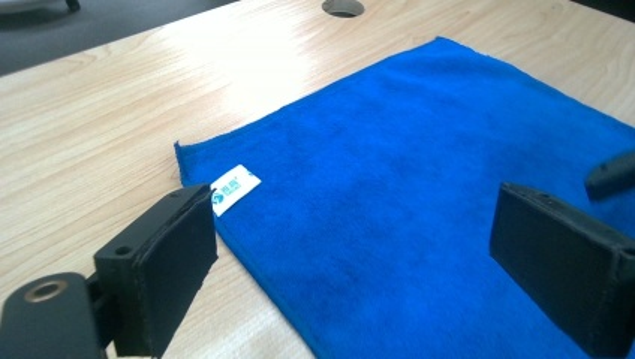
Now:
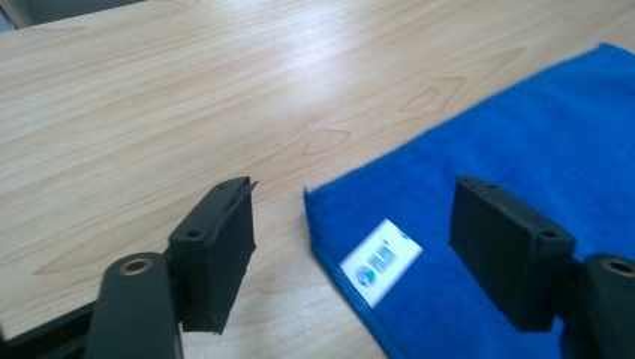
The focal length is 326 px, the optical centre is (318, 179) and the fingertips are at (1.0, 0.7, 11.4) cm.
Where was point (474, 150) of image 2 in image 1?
[319, 119]
